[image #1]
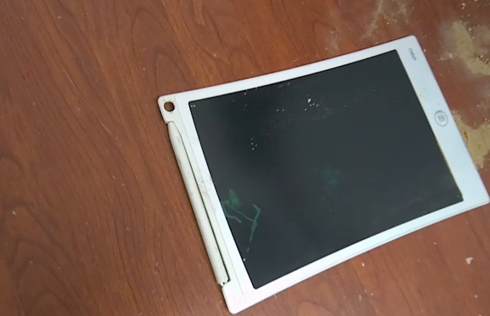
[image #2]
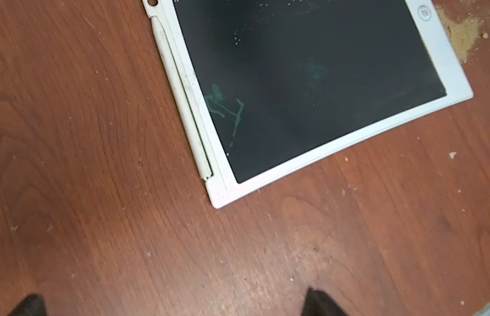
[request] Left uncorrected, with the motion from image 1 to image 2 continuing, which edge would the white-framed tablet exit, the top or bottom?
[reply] top
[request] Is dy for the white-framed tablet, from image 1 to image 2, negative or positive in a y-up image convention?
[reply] positive
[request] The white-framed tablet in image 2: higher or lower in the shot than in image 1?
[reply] higher
